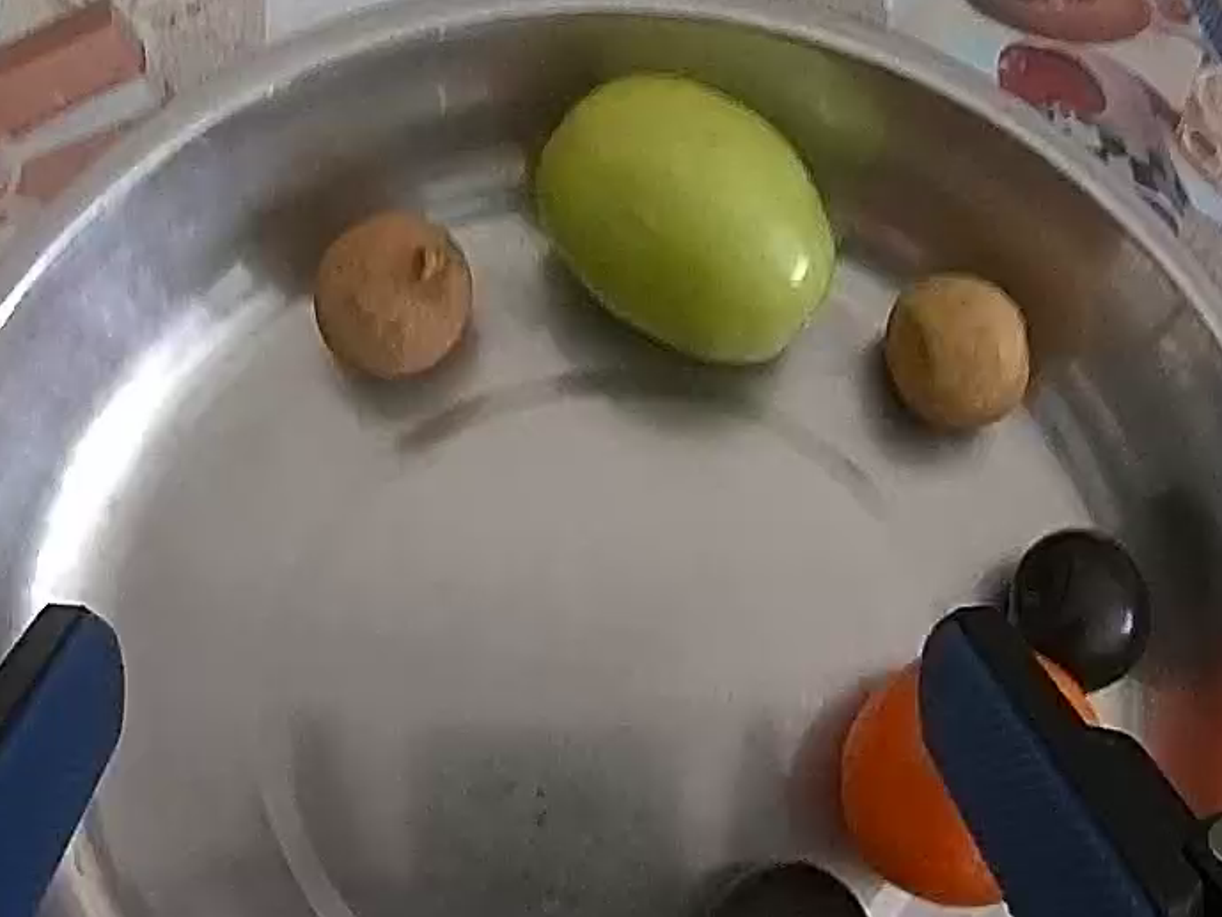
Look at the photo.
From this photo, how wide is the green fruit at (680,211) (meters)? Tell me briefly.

0.049 meters or so.

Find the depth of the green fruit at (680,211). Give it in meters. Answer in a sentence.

It's 0.159 meters away.

